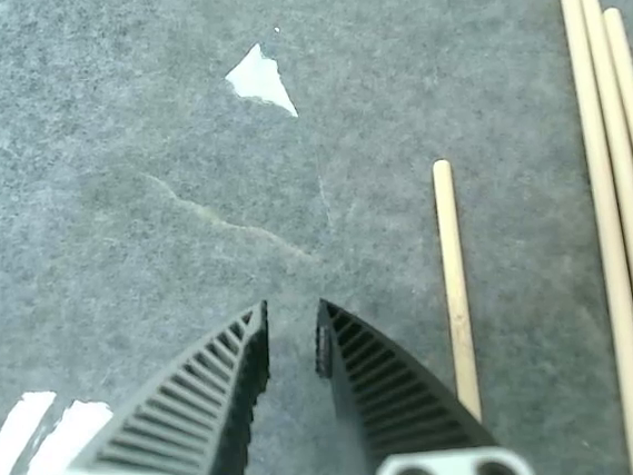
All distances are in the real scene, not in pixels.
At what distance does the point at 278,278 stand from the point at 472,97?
0.288ft

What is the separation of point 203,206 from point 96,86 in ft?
0.194

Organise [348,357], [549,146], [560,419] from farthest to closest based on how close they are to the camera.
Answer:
[549,146]
[560,419]
[348,357]

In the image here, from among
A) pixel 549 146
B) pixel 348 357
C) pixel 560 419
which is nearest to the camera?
pixel 348 357

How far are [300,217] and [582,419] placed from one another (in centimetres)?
9.8

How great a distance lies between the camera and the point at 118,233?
158 mm

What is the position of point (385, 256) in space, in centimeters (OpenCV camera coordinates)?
(2.1, 0.6, 15.4)

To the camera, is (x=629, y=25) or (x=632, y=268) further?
(x=629, y=25)

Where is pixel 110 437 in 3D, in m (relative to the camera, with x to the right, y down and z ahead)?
(-0.034, 0.033, 0.084)

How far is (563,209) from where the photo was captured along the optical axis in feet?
0.515

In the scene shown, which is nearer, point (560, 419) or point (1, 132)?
point (560, 419)

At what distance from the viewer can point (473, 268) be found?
0.501 feet

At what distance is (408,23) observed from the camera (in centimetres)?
17.6

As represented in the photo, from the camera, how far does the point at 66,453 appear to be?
14.1cm

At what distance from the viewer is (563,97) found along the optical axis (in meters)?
0.167

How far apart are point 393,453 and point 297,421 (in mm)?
64

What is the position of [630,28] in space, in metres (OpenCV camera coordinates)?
(0.108, -0.072, 0.173)

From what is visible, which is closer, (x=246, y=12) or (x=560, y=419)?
(x=560, y=419)

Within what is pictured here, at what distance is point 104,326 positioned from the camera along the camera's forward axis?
0.494 feet

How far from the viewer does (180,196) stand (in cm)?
16.1

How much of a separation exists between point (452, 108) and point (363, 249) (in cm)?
5.7

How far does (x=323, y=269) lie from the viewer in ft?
0.505

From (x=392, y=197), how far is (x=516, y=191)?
0.127 feet
